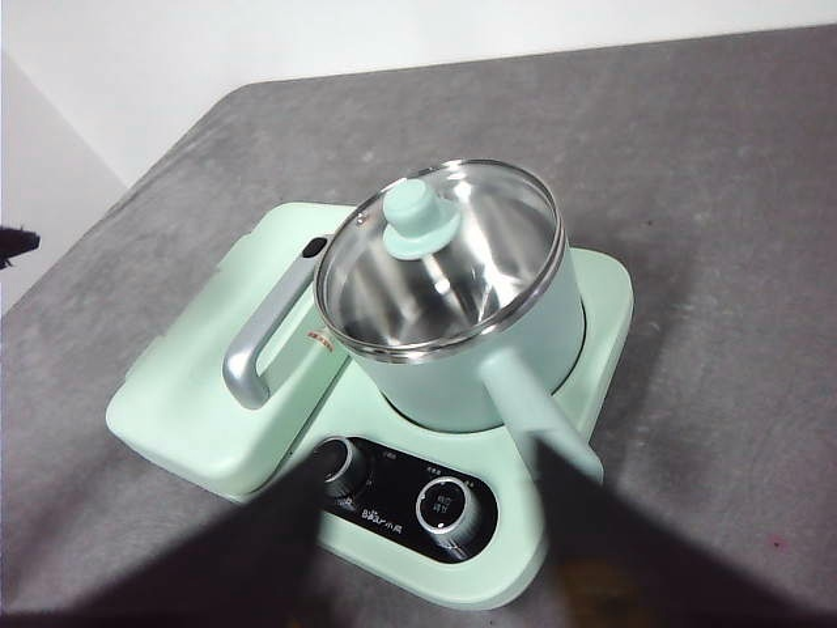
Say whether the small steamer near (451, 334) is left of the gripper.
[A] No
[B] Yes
A
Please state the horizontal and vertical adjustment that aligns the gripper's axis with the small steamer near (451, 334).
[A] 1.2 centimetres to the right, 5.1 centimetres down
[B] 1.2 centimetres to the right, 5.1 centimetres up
A
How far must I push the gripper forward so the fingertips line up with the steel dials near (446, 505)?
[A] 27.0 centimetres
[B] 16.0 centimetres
B
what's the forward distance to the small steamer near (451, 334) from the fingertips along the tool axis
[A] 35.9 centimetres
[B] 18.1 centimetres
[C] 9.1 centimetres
B
